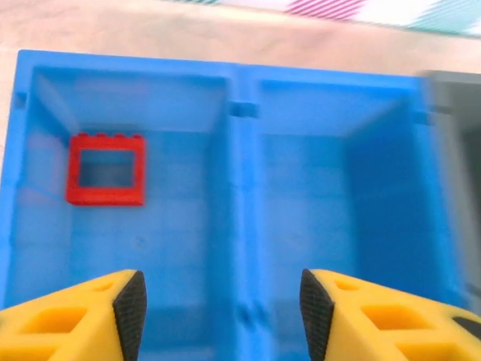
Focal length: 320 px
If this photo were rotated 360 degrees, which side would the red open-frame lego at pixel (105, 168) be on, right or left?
Left.
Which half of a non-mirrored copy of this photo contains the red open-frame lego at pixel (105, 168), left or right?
Left.
